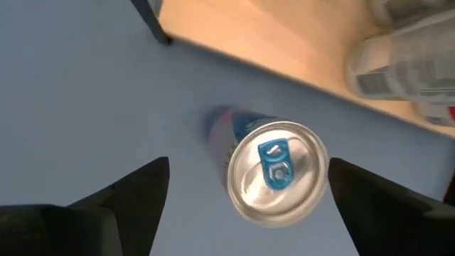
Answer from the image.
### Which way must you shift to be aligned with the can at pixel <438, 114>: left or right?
Right

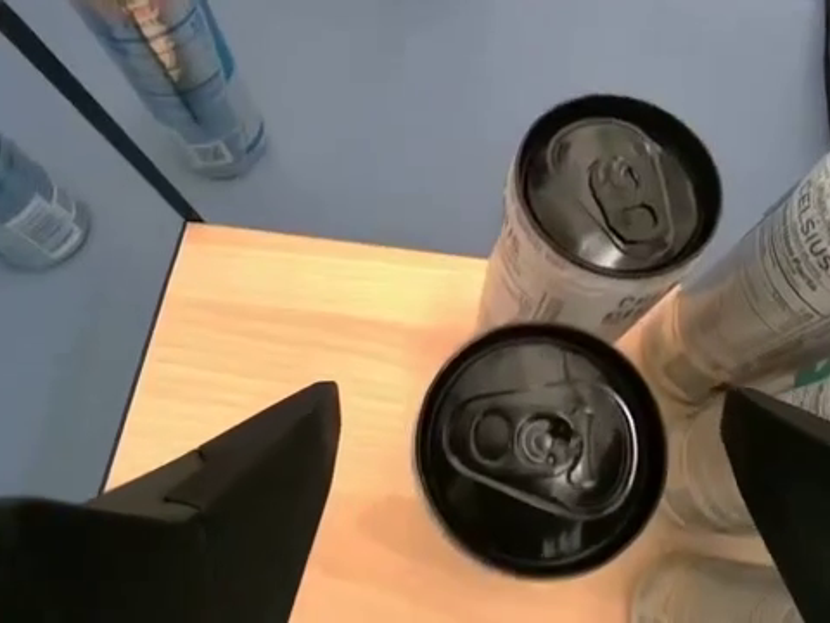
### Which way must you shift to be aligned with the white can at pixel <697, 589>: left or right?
Right

